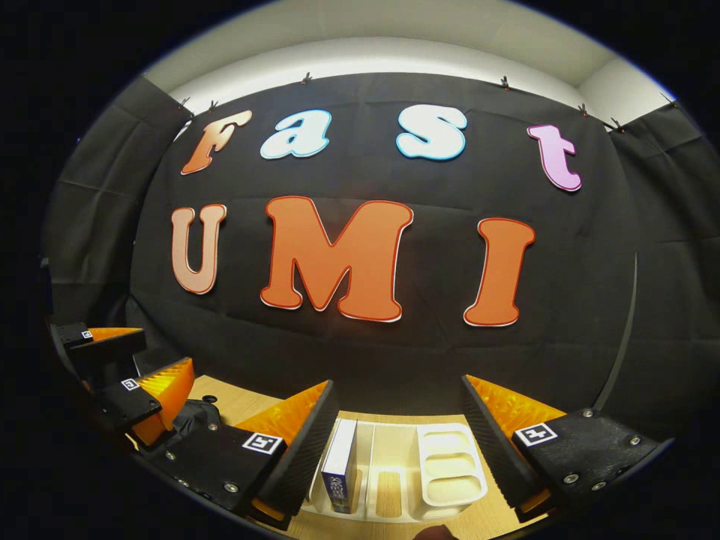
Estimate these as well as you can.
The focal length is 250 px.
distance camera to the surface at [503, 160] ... 512 mm
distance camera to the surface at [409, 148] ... 539 mm
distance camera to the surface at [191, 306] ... 621 mm
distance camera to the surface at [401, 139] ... 545 mm
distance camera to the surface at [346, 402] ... 619 mm
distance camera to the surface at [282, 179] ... 568 mm
